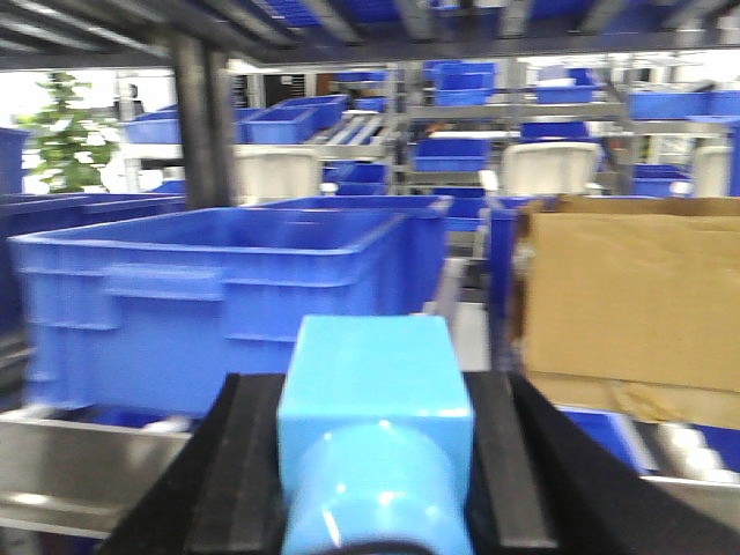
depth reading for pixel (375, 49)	42.8 in
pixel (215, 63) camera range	38.9 in
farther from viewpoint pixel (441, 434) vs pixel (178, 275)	pixel (178, 275)
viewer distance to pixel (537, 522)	3.1 in
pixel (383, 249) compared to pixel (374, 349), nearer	pixel (374, 349)
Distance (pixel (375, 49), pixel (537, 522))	43.2 in
